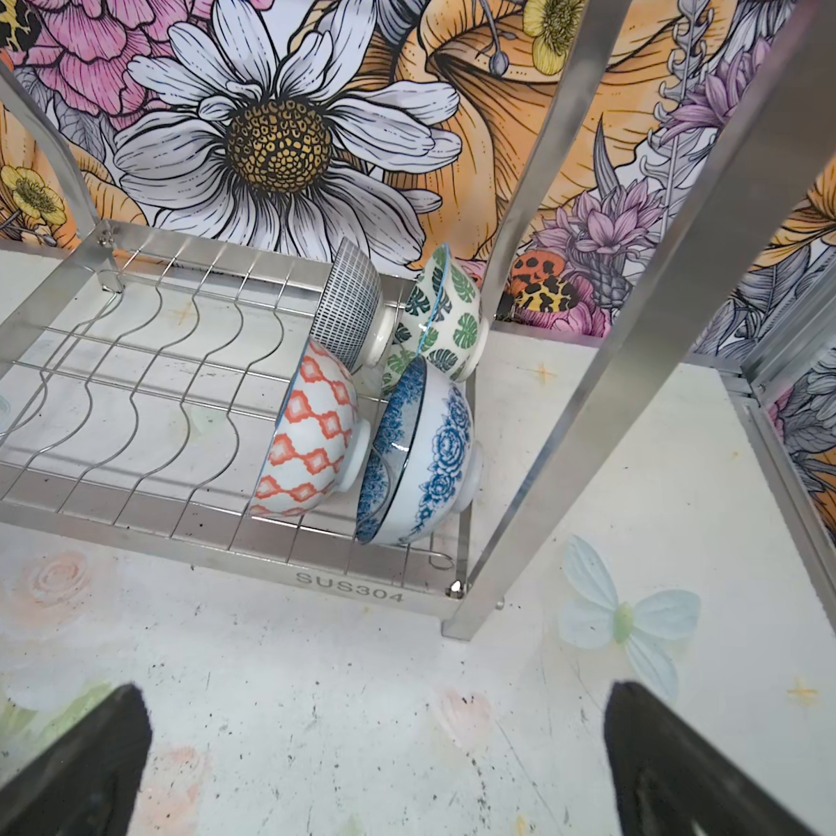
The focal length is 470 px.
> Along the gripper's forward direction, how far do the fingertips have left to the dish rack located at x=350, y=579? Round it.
About 0.15 m.
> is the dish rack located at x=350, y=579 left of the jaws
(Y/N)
Y.
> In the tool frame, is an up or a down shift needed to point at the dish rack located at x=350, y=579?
Down.
